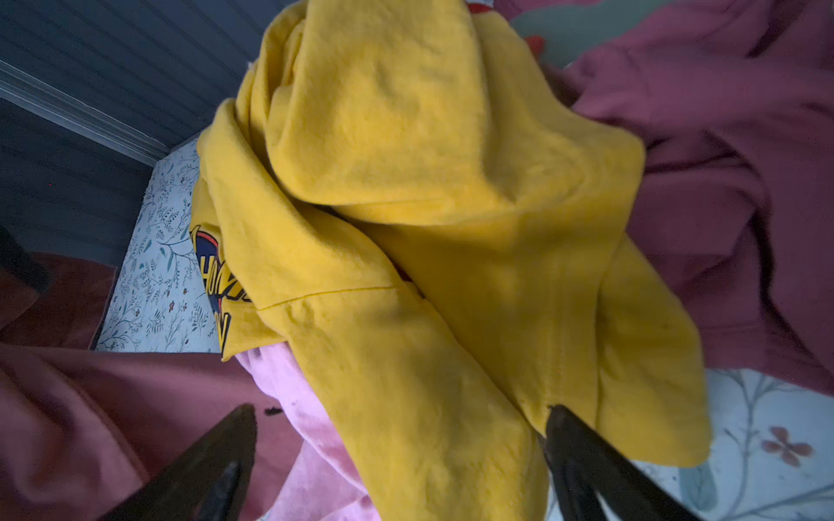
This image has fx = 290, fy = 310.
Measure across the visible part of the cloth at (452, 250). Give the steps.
True size ≈ 22.2 cm
Opposite edges: (217, 320), (632, 198)
Size in pixels = sqrt((632 - 217)^2 + (320 - 198)^2) = 433 px
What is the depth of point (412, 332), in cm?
12.0
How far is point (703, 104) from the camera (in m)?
0.11
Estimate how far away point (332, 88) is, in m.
0.13
